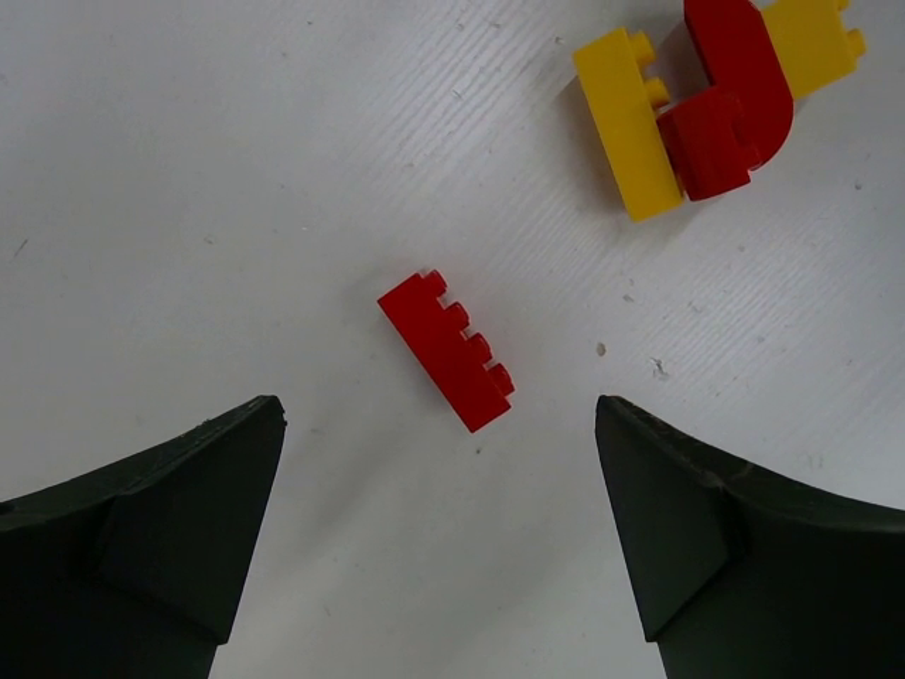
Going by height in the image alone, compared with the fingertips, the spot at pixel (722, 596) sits lower.
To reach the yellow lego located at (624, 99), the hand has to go right.
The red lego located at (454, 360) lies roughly 6.4 cm from the fingertips.
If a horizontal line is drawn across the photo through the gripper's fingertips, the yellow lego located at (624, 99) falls above it.
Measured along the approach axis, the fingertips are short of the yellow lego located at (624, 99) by 10.4 cm.
